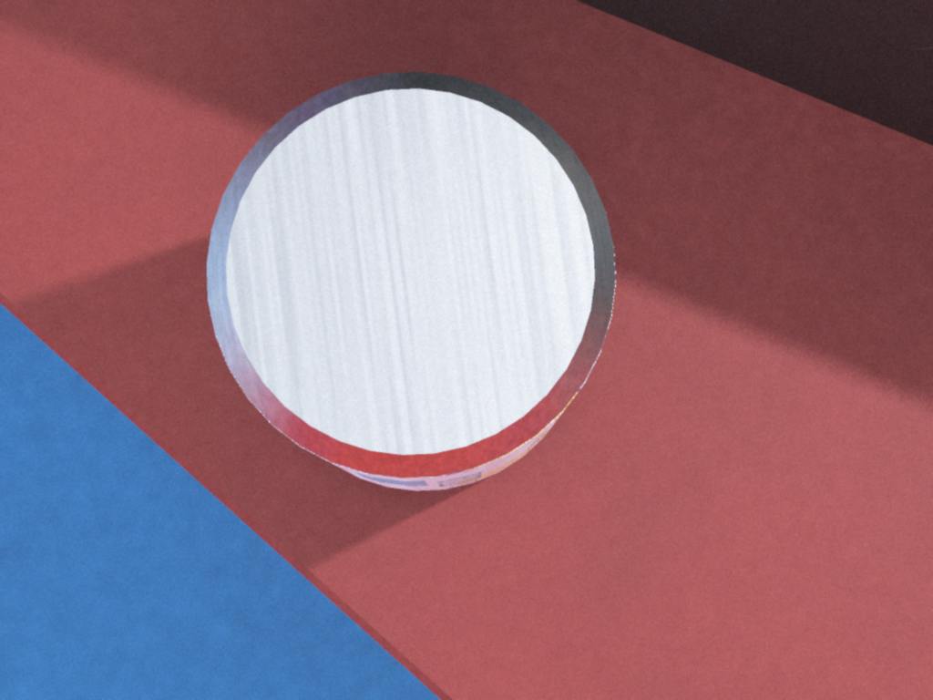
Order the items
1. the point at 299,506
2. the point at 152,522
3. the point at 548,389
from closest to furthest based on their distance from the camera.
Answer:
the point at 548,389 < the point at 299,506 < the point at 152,522

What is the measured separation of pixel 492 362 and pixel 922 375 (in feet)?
0.489

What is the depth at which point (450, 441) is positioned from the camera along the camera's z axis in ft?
1.219

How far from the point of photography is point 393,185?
14.79 inches

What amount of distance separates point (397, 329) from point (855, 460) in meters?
0.151

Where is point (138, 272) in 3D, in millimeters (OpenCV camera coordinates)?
(-76, -18, 485)

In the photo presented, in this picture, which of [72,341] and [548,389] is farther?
[72,341]

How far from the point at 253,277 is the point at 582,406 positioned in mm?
129

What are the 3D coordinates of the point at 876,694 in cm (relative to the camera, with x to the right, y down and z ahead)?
(9.3, 7.9, 47.6)

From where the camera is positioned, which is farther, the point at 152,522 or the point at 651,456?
the point at 152,522

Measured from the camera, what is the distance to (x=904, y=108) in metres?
0.467

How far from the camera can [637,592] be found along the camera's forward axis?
18.83 inches

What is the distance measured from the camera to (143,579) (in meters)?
1.272

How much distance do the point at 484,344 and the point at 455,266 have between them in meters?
0.015

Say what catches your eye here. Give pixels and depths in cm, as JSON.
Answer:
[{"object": "can", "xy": [412, 278], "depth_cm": 37.4}]

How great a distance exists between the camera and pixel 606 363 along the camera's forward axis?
48.3 cm

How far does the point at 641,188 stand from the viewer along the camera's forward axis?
1.597 ft

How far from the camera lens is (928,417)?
0.482m
